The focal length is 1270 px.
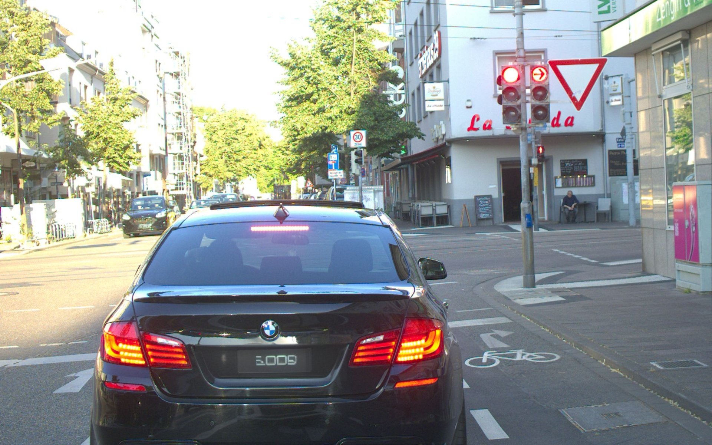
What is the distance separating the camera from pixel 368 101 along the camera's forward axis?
50023 mm

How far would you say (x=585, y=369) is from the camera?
10324 millimetres

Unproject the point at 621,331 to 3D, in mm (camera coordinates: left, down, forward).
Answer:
(-2595, 1090, 12296)

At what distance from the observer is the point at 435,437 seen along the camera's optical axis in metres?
5.52

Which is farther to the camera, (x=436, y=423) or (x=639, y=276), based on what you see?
(x=639, y=276)

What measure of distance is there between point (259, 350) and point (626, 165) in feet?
141

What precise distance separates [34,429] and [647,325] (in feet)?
21.6

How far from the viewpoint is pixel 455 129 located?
4872 cm

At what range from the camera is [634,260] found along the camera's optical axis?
23364 mm

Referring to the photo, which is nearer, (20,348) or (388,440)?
(388,440)

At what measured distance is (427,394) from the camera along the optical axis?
5621 mm

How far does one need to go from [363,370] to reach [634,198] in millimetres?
42382

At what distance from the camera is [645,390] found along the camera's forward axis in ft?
30.1

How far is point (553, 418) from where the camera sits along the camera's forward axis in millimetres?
8360

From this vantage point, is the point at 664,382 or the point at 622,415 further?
the point at 664,382

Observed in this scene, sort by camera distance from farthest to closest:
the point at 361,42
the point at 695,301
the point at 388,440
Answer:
the point at 361,42 → the point at 695,301 → the point at 388,440

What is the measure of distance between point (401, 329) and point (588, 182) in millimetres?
42056

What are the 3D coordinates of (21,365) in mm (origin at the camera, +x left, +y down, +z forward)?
(3080, 1356, 11785)

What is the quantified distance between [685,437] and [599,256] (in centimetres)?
1738

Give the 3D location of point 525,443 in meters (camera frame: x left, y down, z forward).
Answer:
(-1.04, 1.35, 7.68)

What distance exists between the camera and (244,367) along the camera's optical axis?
559cm

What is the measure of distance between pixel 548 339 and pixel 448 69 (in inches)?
1558

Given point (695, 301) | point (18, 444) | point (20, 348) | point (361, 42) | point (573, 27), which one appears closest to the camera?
point (18, 444)
